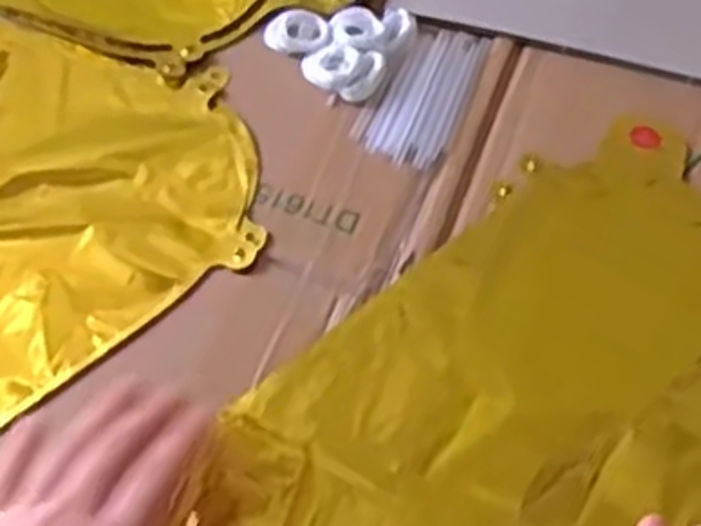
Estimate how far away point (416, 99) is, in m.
0.570
